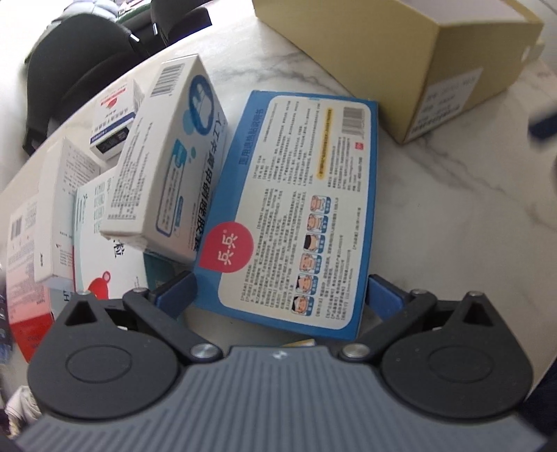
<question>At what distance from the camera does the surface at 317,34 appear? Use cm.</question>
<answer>19.5 centimeters.</answer>
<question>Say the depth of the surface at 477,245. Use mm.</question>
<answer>162 millimeters.</answer>
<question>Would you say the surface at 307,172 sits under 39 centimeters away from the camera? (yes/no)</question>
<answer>Yes.</answer>
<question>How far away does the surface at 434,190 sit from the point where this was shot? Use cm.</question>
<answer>18.3 centimeters.</answer>
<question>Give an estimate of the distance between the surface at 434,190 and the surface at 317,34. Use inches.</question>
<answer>6.8 inches.</answer>
